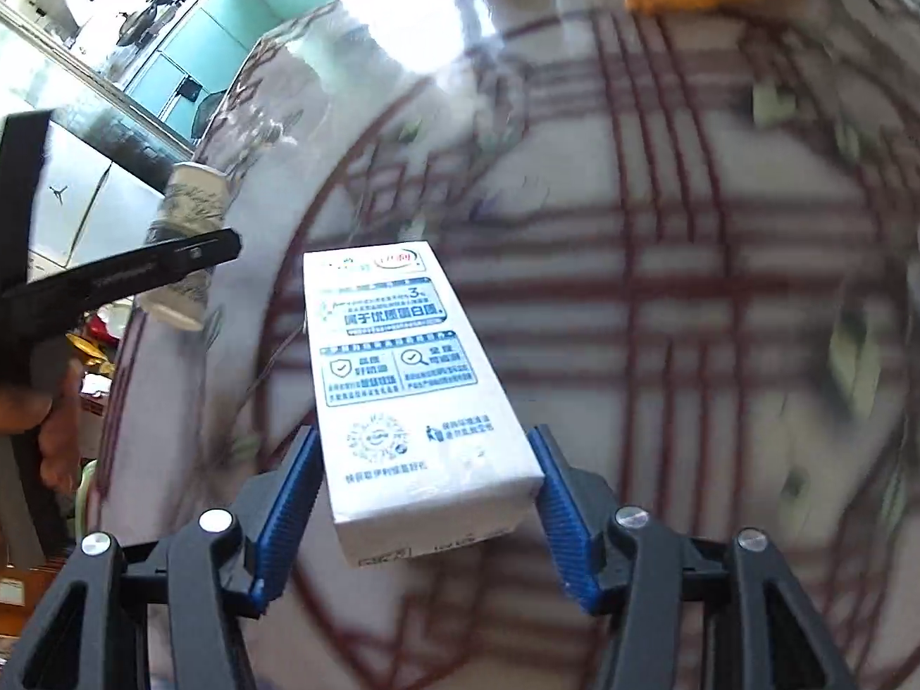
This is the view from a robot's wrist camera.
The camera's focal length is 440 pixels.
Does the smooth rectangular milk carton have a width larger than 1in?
Yes
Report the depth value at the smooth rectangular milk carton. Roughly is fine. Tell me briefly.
Roughly 5in.
